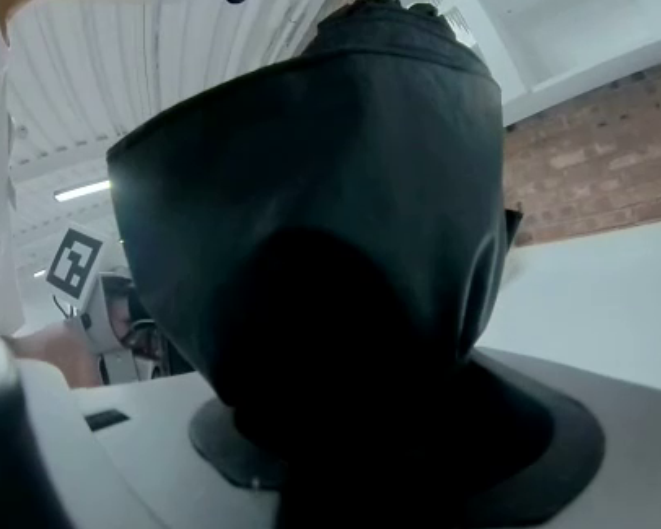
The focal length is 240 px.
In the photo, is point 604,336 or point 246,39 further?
point 246,39

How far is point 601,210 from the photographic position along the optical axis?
44.2 centimetres

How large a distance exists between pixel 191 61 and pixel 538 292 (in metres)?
2.201

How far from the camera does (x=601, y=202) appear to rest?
434 millimetres

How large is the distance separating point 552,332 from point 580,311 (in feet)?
0.292

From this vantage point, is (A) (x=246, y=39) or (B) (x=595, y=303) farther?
(A) (x=246, y=39)

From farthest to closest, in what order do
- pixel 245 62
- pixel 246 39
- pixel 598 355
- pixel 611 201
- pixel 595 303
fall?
pixel 245 62, pixel 246 39, pixel 611 201, pixel 595 303, pixel 598 355

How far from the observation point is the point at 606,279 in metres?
0.361

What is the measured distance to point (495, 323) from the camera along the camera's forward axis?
1.680 feet

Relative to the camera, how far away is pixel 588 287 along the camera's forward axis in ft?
1.270

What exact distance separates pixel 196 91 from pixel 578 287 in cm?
244.3

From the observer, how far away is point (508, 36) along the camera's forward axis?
40.1 cm

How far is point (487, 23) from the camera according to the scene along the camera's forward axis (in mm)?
313

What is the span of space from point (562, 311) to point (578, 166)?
0.473 meters

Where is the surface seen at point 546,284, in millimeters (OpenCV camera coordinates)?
(588, 72, 515)

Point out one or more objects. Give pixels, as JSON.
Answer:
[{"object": "dark mass", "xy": [331, 222]}]

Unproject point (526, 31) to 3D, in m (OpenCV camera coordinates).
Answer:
(0.515, -0.664, 0.361)

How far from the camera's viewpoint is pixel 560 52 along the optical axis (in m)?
0.320
